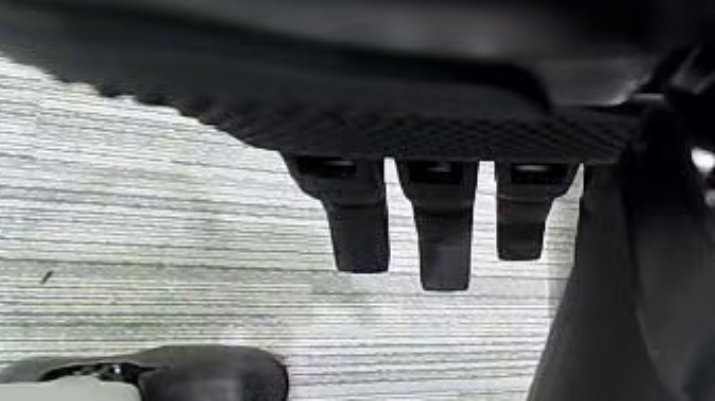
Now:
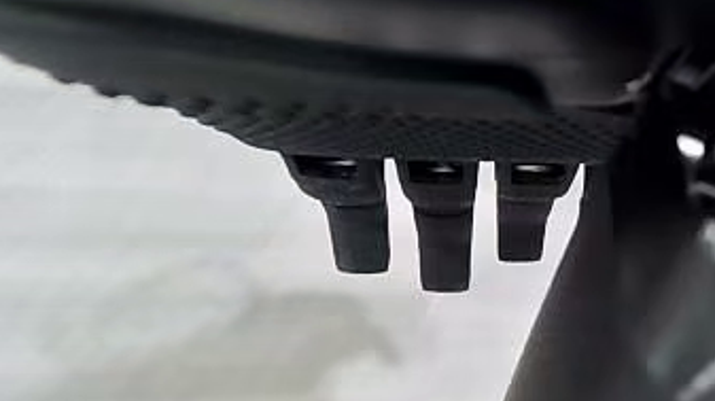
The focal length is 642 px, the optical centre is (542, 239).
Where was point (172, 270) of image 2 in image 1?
out of view
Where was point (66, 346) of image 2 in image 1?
out of view
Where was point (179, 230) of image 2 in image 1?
out of view
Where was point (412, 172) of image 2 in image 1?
on the gripper
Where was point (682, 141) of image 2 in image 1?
moved
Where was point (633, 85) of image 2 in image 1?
on the gripper
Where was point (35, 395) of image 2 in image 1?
out of view
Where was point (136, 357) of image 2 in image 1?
out of view
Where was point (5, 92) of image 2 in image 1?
out of view
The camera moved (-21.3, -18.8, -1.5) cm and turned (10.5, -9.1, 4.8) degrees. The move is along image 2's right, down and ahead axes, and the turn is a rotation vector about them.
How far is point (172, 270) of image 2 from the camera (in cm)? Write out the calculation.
Same point in image 1: out of view, so can't triangulate
Estimated depth ≈ 58.1 cm
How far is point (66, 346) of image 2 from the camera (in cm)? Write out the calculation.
Same point in image 1: out of view, so can't triangulate
Estimated depth ≈ 54.7 cm
